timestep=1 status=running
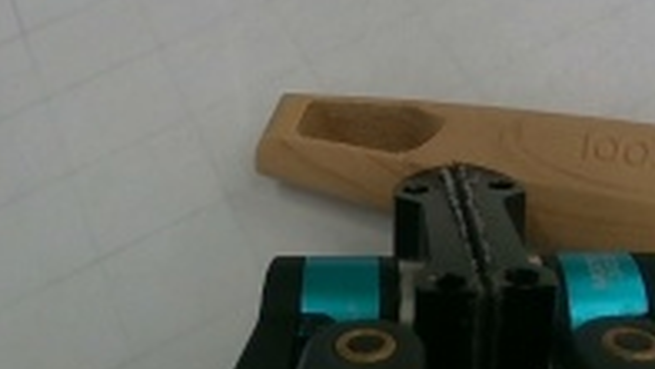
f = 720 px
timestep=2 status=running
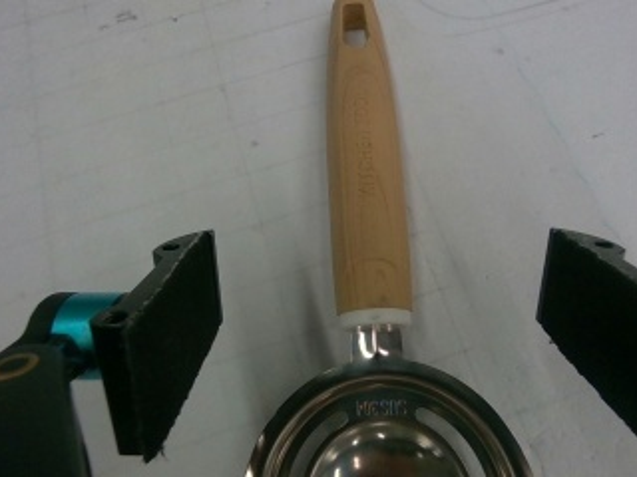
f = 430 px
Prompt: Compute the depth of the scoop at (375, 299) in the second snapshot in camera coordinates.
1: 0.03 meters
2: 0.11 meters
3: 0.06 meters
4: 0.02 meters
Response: 2: 0.11 meters

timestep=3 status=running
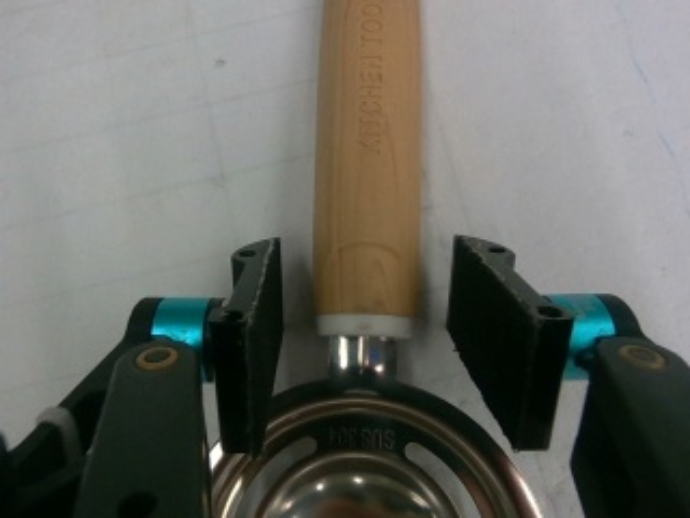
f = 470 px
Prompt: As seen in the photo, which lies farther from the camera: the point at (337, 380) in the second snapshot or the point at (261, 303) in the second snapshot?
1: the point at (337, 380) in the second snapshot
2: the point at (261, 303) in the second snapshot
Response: 2: the point at (261, 303) in the second snapshot

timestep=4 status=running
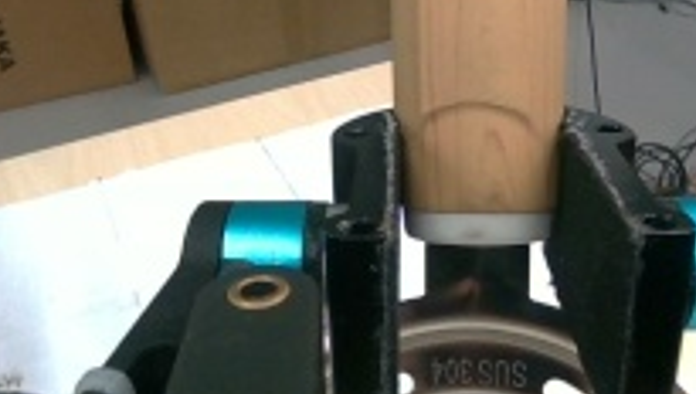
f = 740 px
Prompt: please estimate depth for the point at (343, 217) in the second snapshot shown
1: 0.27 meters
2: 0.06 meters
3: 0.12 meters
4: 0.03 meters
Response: 3: 0.12 meters

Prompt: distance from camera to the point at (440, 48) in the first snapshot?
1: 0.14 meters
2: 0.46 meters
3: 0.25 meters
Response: 1: 0.14 meters

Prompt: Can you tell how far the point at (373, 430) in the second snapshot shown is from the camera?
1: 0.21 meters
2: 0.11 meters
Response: 2: 0.11 meters

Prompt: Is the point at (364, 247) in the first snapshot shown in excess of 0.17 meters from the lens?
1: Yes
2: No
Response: 2: No

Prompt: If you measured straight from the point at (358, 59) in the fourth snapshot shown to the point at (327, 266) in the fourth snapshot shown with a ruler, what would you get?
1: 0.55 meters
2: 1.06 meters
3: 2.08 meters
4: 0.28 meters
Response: 3: 2.08 meters

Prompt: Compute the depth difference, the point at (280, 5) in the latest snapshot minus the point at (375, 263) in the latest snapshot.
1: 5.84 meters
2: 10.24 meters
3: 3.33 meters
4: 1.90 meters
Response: 4: 1.90 meters

